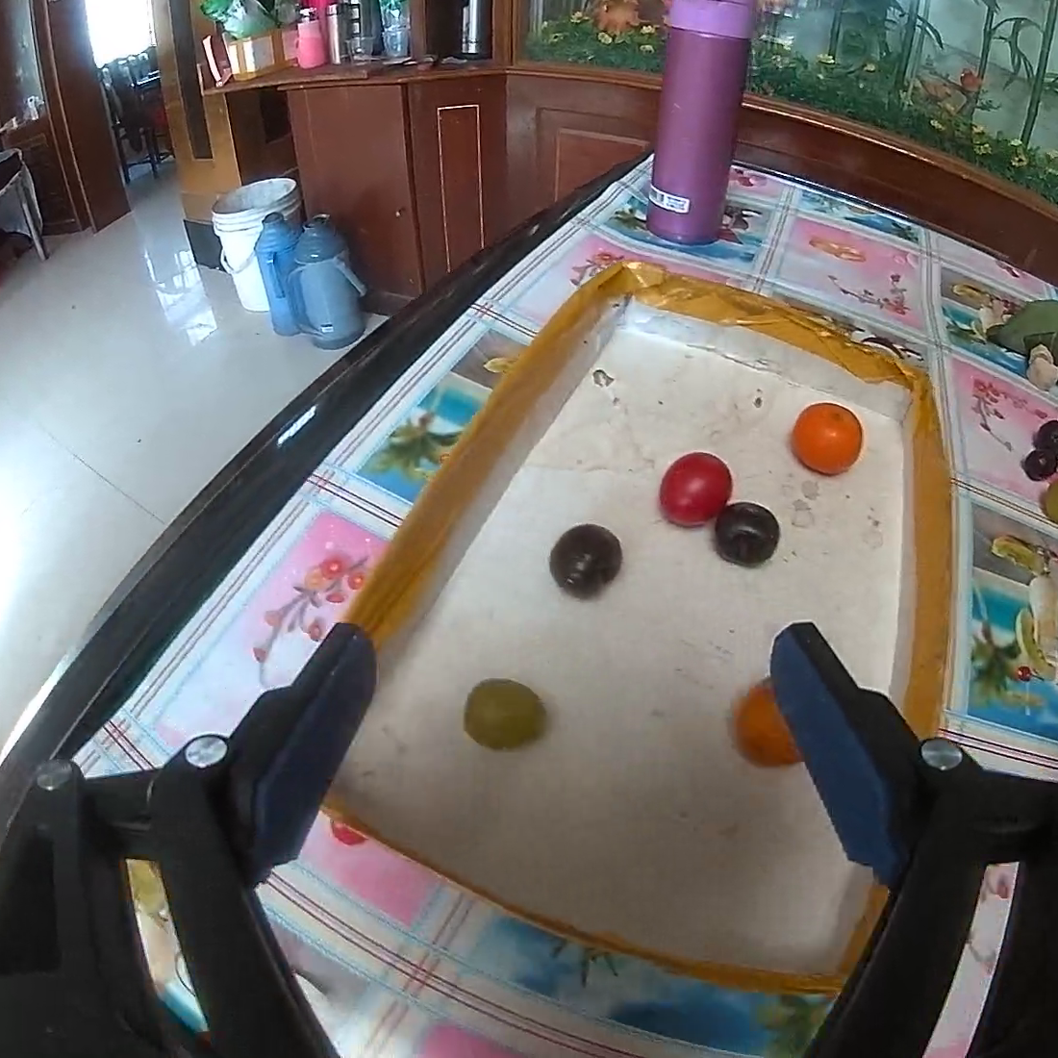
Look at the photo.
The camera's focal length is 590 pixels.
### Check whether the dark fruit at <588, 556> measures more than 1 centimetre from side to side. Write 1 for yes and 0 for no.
1

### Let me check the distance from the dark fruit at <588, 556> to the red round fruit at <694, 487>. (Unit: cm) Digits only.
5.4

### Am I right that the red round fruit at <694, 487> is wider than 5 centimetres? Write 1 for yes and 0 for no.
0

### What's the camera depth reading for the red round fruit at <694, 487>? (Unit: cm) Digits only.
23.5

